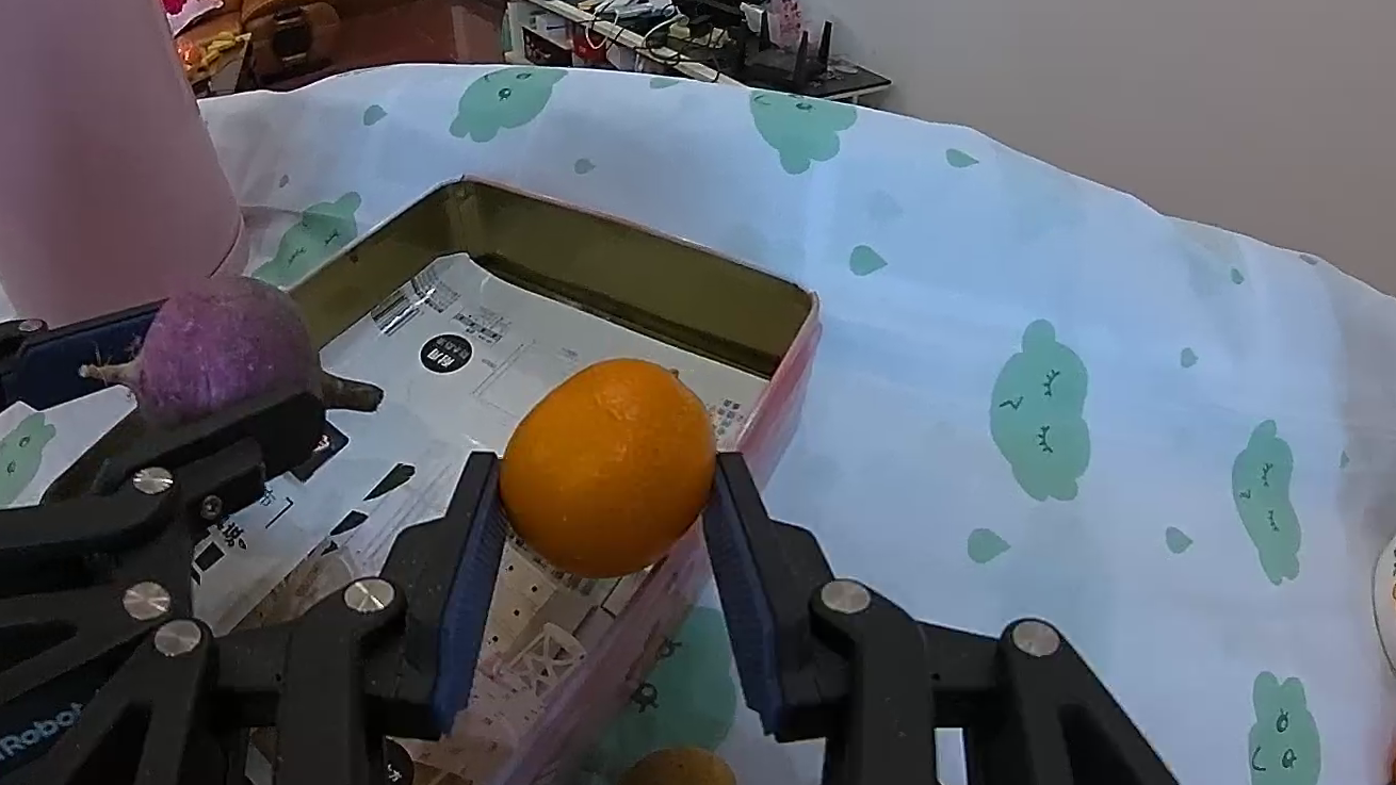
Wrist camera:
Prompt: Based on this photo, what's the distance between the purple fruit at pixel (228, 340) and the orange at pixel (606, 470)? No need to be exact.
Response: 3 inches

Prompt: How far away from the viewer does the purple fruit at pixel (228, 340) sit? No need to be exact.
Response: 5 inches

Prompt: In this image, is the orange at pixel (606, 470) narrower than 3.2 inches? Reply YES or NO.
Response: YES

